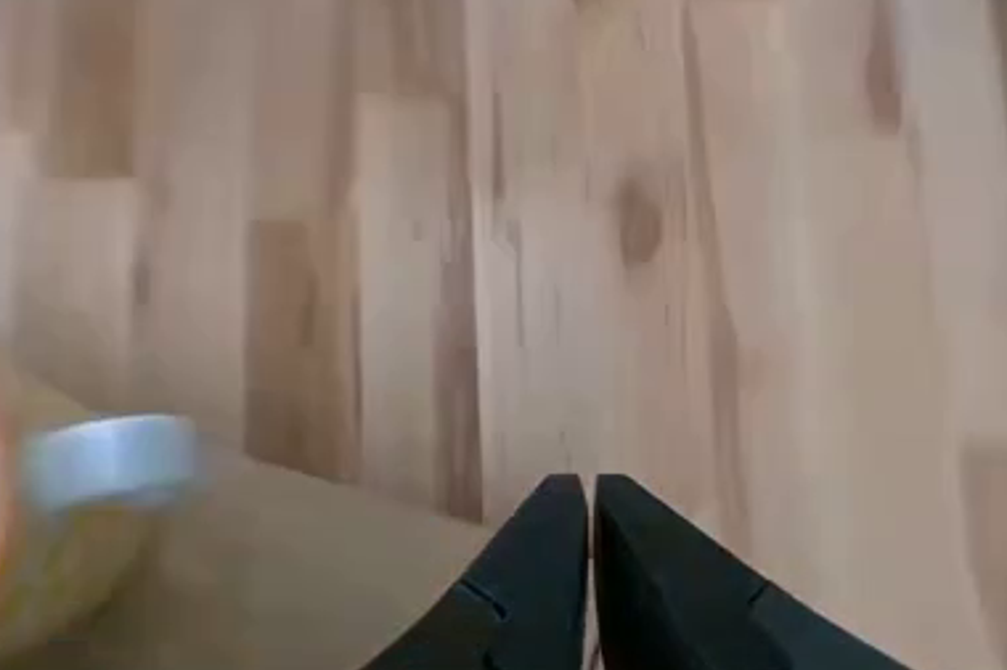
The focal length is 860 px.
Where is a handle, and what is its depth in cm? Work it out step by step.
Pixel: (123, 459)
Edges: (107, 418), (114, 503)
Span in pixels = sqrt((114 - 107)^2 + (503 - 418)^2) = 85 px
Actual span: about 1.8 cm
Distance = focal length * actual span / span in pixels = 860 * 1.8 / 85 = 18.2 cm
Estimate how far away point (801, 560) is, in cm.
31.8
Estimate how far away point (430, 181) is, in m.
0.339
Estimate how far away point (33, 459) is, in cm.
17.8
